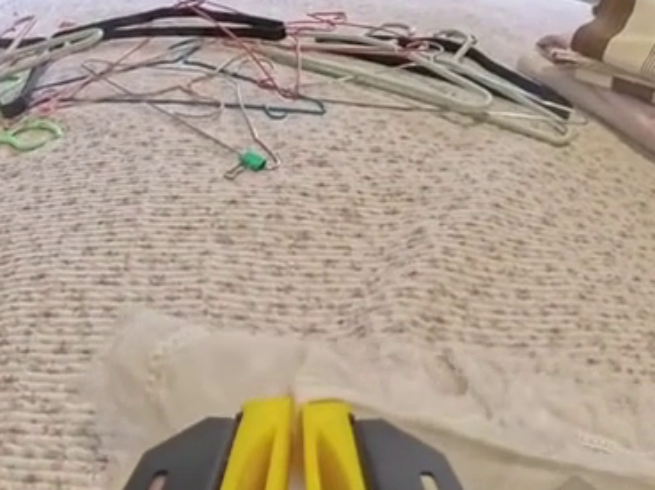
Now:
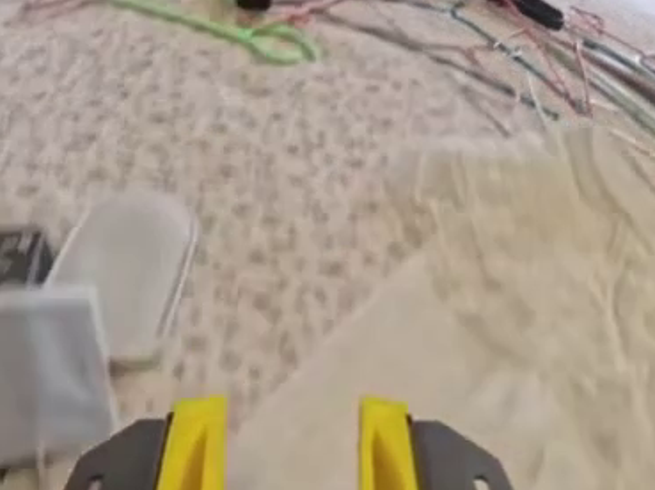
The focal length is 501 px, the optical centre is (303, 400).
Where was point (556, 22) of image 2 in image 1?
[280, 32]
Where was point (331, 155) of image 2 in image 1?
[53, 202]
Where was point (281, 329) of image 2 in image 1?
[0, 327]
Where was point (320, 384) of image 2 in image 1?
[22, 352]
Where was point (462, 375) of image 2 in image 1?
[131, 319]
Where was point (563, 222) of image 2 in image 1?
[249, 186]
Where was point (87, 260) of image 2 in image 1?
out of view
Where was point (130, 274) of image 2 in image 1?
out of view
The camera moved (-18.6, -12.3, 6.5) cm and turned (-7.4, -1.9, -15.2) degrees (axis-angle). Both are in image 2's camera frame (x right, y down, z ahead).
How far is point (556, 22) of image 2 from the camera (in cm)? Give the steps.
Same point in image 1: (280, 32)
Lens distortion: too large to triangulate
Estimated depth ≈ 48.3 cm
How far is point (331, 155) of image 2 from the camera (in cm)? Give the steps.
Same point in image 1: (53, 202)
Lens distortion: too large to triangulate
Estimated depth ≈ 34.5 cm
